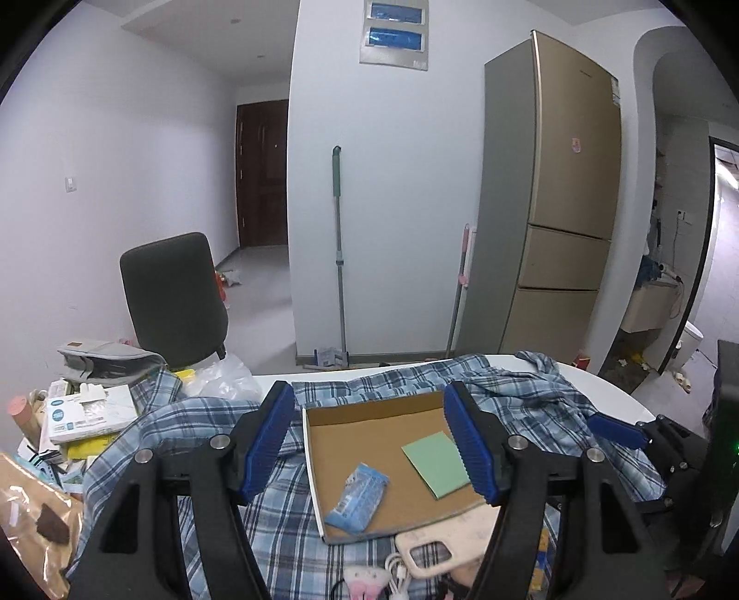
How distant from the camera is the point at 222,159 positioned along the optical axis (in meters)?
2.835

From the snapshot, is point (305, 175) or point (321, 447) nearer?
point (321, 447)

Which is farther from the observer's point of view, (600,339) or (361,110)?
(600,339)

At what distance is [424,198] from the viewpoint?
1279 mm

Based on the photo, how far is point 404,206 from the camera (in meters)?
1.290

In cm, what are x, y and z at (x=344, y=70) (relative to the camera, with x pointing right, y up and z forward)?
(-11.5, 111.5, 95.5)

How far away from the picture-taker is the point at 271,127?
3096 millimetres

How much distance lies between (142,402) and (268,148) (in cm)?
387.0

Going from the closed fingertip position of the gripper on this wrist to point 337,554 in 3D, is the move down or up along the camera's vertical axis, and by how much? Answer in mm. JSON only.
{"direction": "down", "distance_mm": 223}

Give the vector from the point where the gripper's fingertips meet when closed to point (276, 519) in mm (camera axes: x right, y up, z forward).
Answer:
(-106, -205, 119)

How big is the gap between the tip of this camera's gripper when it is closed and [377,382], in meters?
0.364

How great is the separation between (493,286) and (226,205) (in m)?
3.378

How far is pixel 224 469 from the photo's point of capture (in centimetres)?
6.5

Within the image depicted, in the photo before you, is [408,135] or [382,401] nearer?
[382,401]

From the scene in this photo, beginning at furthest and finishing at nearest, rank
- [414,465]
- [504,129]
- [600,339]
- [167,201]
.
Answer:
[167,201] > [600,339] > [504,129] > [414,465]

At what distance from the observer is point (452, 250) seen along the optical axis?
141.1cm

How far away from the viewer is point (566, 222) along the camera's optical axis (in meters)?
0.869

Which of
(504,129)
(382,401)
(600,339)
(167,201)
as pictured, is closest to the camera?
(382,401)

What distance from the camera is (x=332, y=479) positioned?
0.302 metres

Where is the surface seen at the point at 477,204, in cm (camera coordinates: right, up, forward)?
(55.6, 55.0, 130.7)

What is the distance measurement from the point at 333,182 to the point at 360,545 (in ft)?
4.245

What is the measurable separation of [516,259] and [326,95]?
1.105 m

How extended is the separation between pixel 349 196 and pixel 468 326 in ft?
3.067

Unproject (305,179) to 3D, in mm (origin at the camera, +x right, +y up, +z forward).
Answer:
(-297, 610, 1191)

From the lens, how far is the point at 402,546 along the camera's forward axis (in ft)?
0.712

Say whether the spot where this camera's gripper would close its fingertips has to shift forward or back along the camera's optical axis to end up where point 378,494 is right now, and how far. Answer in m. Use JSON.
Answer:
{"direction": "forward", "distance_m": 0.136}

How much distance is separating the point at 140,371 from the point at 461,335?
61.47 inches
